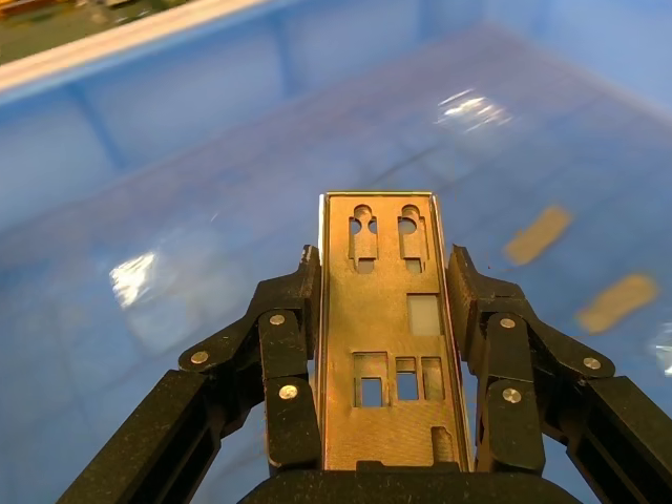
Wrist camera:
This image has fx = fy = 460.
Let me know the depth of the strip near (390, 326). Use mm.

About 153 mm

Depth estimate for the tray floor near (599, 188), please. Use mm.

About 277 mm

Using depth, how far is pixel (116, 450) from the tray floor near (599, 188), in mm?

About 292 mm

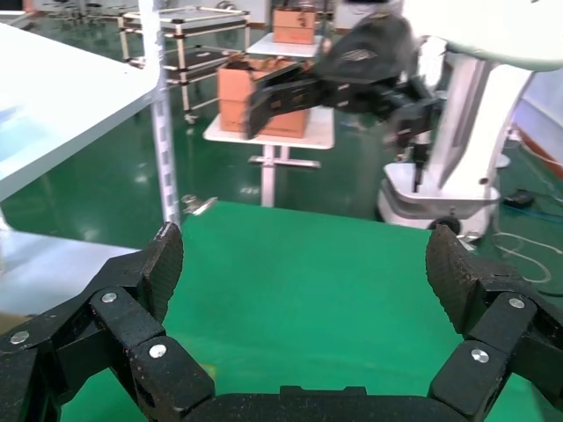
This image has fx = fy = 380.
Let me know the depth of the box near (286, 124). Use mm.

About 1504 mm

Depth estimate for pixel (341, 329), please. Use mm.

About 579 mm

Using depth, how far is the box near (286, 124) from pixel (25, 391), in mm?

About 1478 mm

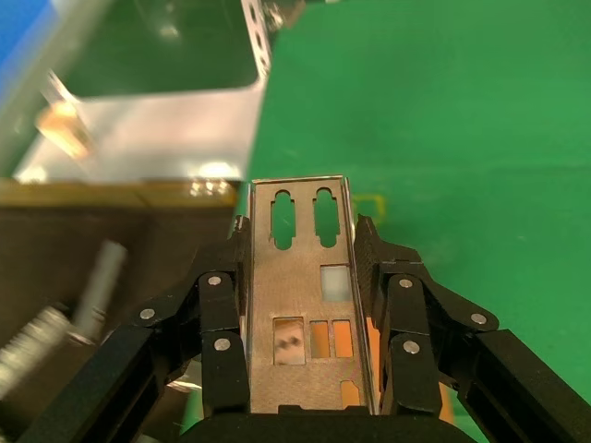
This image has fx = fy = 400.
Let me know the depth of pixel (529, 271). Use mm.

About 384 mm

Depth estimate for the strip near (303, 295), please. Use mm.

About 151 mm

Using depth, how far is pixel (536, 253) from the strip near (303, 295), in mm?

About 334 mm

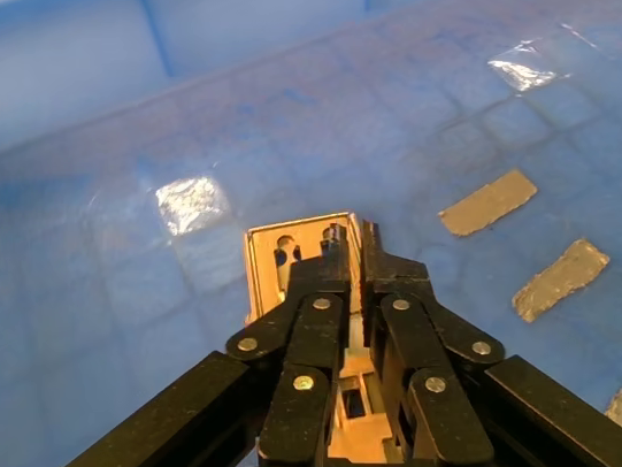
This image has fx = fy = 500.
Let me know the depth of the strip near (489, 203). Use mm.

About 233 mm

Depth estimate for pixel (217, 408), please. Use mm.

About 93 mm

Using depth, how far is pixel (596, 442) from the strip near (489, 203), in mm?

About 164 mm

